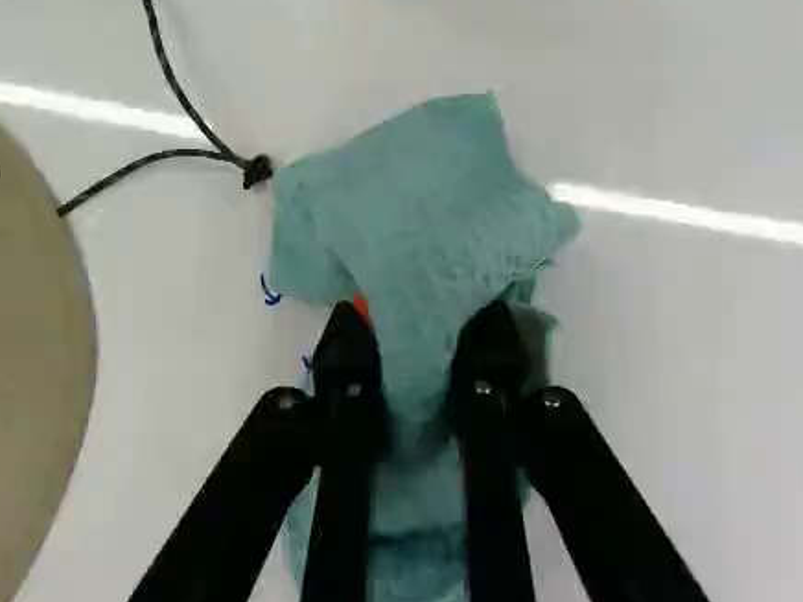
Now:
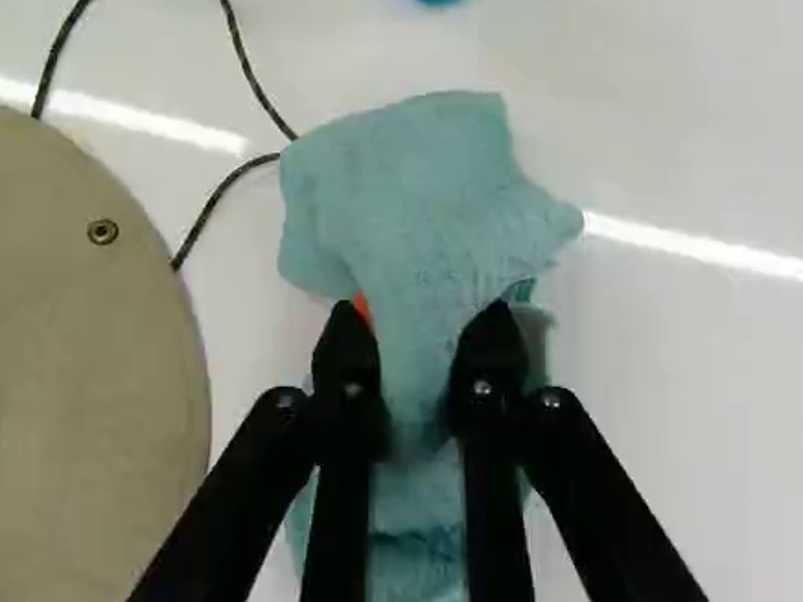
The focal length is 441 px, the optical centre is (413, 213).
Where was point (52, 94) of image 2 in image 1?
out of view
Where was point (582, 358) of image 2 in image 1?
hidden
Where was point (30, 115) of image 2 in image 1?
out of view
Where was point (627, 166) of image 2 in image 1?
[508, 93]
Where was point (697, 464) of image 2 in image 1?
[565, 363]
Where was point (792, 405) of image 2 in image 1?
[659, 307]
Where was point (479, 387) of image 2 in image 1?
moved
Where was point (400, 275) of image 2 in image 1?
moved
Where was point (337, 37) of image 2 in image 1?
out of view
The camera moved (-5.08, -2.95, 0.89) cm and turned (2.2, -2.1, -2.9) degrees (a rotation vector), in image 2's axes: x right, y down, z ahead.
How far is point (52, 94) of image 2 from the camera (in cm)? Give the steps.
Match in image 1: out of view, so can't triangulate
Estimated depth ≈ 23.7 cm
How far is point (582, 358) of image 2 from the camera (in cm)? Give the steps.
Match in image 1: hidden, so can't triangulate
Estimated depth ≈ 20.6 cm
